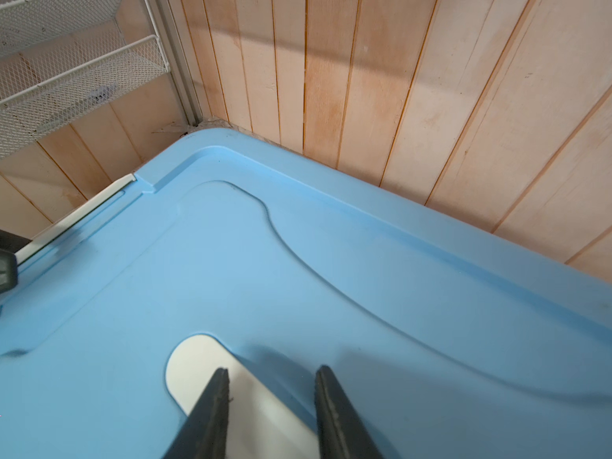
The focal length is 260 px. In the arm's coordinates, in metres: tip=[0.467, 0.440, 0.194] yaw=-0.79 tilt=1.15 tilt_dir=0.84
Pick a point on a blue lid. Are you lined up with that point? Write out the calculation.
Blue lid: pixel (496, 359)
Spot straight below the gripper: (268, 382)
Gap right in the picture ≈ 0.079 m
Gap up in the picture ≈ 0.005 m
Picture right, in the arm's axes = (cos(yaw), sin(yaw)) = (cos(-0.79), sin(-0.79)) = (0.704, -0.710)
Picture up, in the arm's axes = (-sin(yaw), cos(yaw)) = (0.710, 0.704)
Move = gap right × picture right + gap up × picture up = 0.079 × (0.704, -0.710) + 0.005 × (0.710, 0.704) = (0.059, -0.053) m
Target = tip + move = (0.467, 0.440) + (0.059, -0.053) = (0.526, 0.387) m
Length of the move = √(0.059² + (-0.053)²) = 0.079 m
Lined up (within 0.02 m)? 0.079 ≥ 0.02, so no
